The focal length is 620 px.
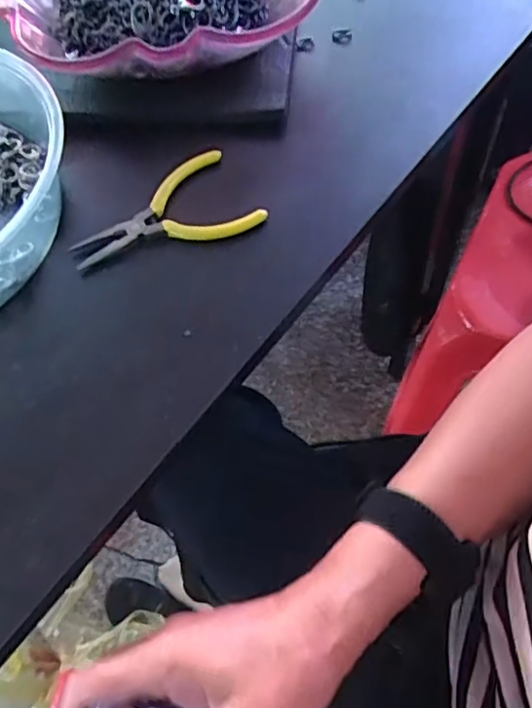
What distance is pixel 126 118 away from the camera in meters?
0.44

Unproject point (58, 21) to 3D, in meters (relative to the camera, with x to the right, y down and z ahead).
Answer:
(-0.154, -0.246, 0.461)

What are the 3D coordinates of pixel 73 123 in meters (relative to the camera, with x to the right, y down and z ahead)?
(-0.136, -0.163, 0.438)

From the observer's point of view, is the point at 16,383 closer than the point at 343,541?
No

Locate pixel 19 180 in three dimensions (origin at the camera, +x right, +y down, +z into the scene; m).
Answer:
(-0.167, -0.117, 0.418)

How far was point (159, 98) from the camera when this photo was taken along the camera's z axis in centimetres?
42.8

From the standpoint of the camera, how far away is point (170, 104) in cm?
43.0

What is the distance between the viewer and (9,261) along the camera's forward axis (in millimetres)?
385

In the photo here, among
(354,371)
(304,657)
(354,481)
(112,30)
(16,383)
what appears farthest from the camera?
(354,371)

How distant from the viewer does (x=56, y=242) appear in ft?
1.33

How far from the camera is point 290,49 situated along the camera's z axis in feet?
1.56

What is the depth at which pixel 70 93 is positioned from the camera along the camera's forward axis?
45.0cm

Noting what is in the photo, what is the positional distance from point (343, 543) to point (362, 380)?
0.90 metres

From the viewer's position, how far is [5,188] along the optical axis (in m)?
0.42

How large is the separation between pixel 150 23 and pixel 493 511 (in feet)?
1.22

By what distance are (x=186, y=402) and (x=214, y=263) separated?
0.334ft

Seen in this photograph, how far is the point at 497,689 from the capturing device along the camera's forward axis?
300 millimetres

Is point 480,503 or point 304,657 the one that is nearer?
point 304,657

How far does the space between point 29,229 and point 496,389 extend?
297 millimetres

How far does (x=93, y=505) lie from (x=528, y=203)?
2.197 feet

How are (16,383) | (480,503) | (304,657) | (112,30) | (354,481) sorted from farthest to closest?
(354,481) → (112,30) → (16,383) → (480,503) → (304,657)

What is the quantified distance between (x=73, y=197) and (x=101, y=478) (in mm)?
220

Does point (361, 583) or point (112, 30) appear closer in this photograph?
point (361, 583)
